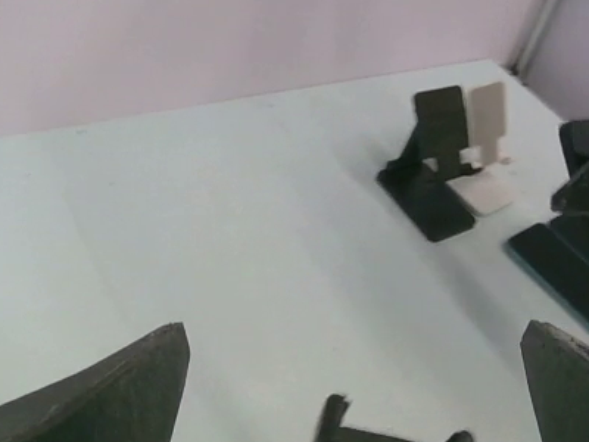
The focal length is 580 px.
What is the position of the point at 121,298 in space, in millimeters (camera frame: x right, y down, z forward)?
(-148, 68, 513)

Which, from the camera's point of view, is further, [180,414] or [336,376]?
[336,376]

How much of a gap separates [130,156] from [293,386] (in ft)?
1.03

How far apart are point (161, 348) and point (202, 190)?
0.49m

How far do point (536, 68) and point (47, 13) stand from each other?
71.9 cm

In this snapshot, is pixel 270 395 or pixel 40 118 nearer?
pixel 270 395

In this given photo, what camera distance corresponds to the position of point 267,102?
0.74 m

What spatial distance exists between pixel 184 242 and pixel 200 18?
25.3 centimetres

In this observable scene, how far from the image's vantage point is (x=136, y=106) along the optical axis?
68.6cm

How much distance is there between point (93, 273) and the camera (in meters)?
0.53

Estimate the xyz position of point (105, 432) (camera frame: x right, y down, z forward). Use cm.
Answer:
(-3.3, 3.7, 10.4)

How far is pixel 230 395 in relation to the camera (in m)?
0.46

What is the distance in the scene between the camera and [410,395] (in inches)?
18.84

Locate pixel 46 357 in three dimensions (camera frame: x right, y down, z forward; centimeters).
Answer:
(-19.3, 10.7, 46.6)

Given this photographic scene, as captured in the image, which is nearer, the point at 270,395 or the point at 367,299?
the point at 270,395

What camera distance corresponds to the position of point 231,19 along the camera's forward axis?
26.32 inches

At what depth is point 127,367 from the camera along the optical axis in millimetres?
115

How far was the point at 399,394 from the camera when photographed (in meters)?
0.48

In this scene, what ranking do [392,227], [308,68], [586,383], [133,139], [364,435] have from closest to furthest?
[586,383] < [364,435] < [392,227] < [133,139] < [308,68]

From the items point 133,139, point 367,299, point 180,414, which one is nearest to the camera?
point 180,414

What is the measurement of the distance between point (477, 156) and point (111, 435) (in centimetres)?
59.2

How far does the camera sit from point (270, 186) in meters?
0.64

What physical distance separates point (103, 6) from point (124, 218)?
8.19 inches
